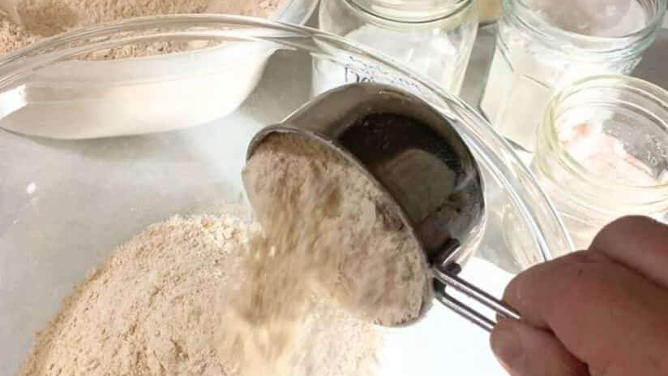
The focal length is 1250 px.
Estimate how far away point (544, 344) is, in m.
0.420
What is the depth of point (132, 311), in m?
0.605
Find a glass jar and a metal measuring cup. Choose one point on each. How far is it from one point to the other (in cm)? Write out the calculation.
Glass jar: at (567, 28), depth ~ 61.7 cm
Metal measuring cup: at (406, 178), depth ~ 48.4 cm
Difference in the image plane ~ 12.8 cm
Depth difference = 61.7 - 48.4 = 13.3 cm
Distance = sqrt(difference in the image plane**2 + depth difference**2) = sqrt(12.8**2 + 13.3**2) = 18.5 cm
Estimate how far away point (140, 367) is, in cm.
59.1
